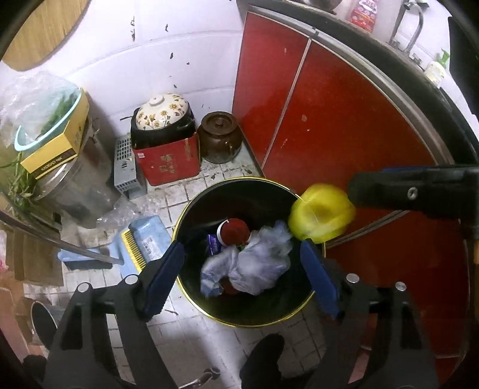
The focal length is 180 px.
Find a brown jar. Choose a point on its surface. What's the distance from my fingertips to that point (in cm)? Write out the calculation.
Where the fingertips would meet: pixel (239, 242), depth ≈ 13.1 cm
Brown jar: pixel (220, 136), depth ≈ 75.4 cm
Ahead = object depth - fingertip depth = 75.4 - 13.1 = 62.3 cm
Right of the fingertips ≈ -8.3 cm
Down from the fingertips ≈ -28.2 cm
Distance = √(ahead² + right² + down²) = √(62.3² + (-8.3)² + (-28.2)²) = 68.9 cm
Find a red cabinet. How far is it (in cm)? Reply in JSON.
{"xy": [329, 125], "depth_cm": 35.1}
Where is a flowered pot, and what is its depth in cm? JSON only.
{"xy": [161, 112], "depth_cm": 57.9}
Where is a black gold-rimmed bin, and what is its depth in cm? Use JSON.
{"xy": [239, 311], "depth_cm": 28.1}
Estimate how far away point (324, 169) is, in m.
0.414
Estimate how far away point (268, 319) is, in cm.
22.6
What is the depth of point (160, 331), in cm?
54.1
